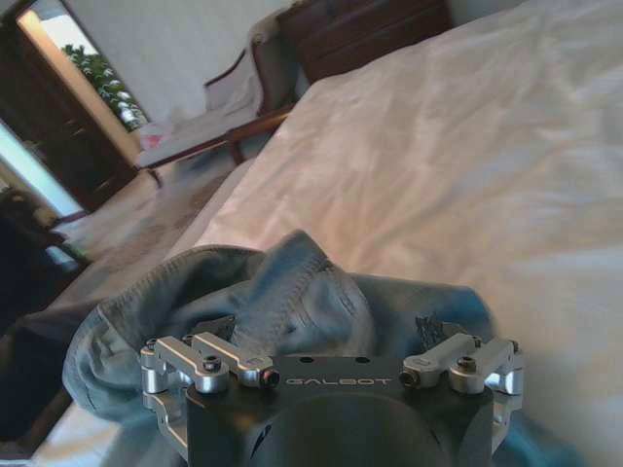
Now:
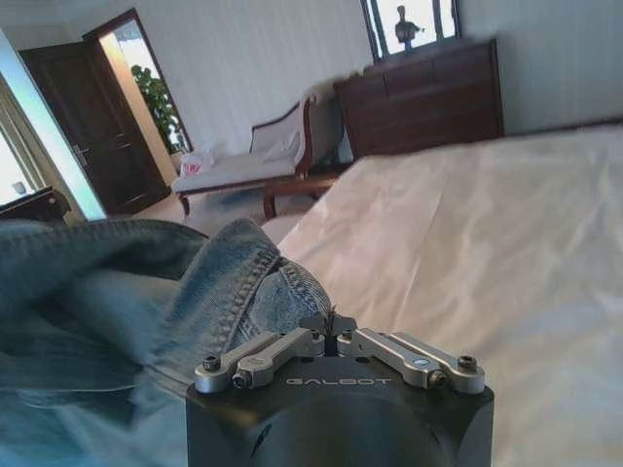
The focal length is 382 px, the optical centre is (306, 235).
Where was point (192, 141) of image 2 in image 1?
[148, 113]
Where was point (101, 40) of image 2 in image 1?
[21, 22]
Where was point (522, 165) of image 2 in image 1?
[468, 46]
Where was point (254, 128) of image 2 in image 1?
[207, 85]
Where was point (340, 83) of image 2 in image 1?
[283, 15]
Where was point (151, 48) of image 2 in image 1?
[79, 22]
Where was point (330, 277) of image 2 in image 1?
[298, 186]
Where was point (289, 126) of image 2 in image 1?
[242, 74]
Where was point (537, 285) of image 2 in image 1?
[487, 138]
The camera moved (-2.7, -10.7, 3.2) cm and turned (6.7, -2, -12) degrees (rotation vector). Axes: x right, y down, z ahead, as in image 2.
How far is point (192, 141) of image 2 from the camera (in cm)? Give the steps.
Match in image 1: (148, 113)
Lens distortion: small
With the camera's turn undone = (148, 113) rotated by (-6.7, 2, 12) degrees = (191, 134)
Shift in y = 134 - 141 = -7 px, too small to triangulate
Depth by eye ~ 448.1 cm
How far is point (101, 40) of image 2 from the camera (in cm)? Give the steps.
Match in image 1: (21, 22)
Lens distortion: small
With the camera's turn undone = (21, 22) rotated by (-6.7, 2, 12) degrees = (99, 33)
Shift in y = 33 - 40 = -7 px, too small to triangulate
Depth by eye ~ 436.0 cm
